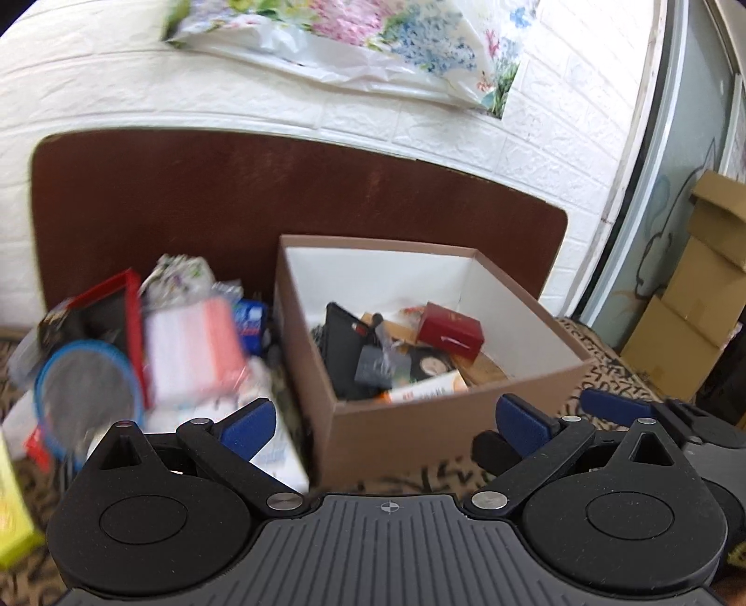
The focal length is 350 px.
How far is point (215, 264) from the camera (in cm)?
38.6
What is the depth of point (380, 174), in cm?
41.2
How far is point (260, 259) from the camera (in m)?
0.408
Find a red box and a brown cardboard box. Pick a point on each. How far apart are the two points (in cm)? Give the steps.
Red box: at (444, 329), depth ≈ 42.6 cm
Brown cardboard box: at (374, 438), depth ≈ 24.3 cm
Offset across the image ≈ 10.8 cm
Depth offset = 42.6 − 24.3 = 18.3 cm
Distance = √(offset across the image² + depth offset²) = √(10.8² + 18.3²) = 21.2 cm
